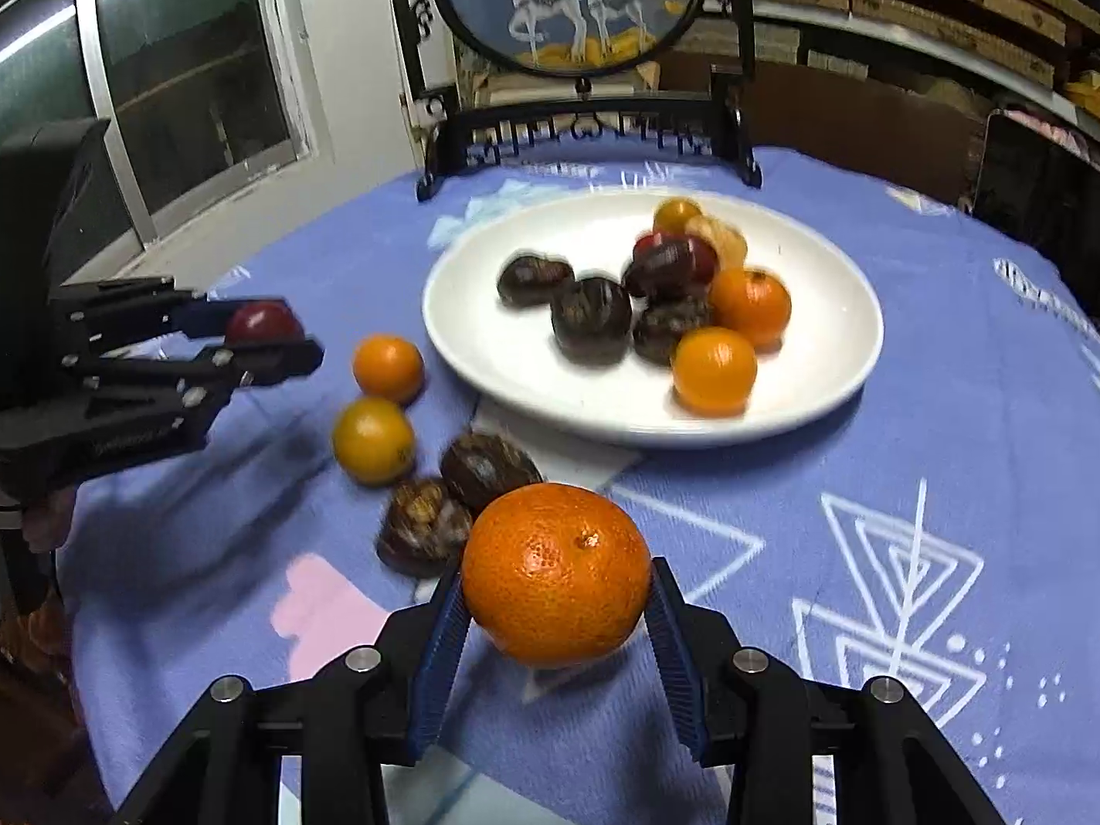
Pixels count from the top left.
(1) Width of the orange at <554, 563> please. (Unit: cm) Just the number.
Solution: 4.3
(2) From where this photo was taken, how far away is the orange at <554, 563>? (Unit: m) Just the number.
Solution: 0.098
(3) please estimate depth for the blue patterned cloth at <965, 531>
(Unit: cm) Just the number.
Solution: 14.9
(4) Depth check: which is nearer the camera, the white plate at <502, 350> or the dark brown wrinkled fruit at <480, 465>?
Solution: dark brown wrinkled fruit
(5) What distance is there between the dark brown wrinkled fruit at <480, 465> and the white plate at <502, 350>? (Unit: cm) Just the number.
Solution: 9.7
